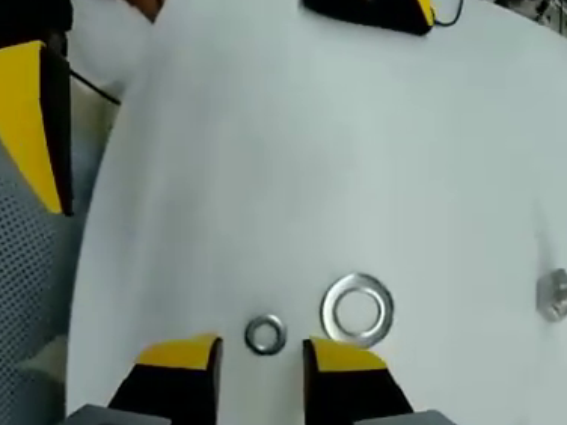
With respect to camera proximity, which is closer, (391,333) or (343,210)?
(391,333)

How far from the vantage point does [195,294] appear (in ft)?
0.473

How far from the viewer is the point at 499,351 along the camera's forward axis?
137mm

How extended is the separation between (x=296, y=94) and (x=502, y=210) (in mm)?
149

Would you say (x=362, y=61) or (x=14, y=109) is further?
(x=362, y=61)

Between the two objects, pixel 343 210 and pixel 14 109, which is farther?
pixel 343 210

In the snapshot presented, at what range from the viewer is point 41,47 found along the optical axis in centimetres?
5.2

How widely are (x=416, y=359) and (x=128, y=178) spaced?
18.0 centimetres

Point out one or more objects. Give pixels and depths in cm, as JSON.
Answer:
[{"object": "large washer", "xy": [358, 306], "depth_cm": 14.5}, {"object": "small washer", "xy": [267, 335], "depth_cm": 13.9}]

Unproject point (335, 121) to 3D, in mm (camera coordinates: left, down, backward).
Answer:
(-31, -53, -180)

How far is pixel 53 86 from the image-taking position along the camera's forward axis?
0.062m

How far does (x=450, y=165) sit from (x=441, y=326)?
0.307 ft

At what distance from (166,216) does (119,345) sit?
72 millimetres

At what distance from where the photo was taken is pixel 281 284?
0.148m

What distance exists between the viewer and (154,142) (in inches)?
6.75

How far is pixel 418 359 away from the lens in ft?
0.448

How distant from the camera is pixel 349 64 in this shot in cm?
19.8

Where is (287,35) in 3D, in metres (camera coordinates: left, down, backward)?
(-0.005, -0.127, -0.206)
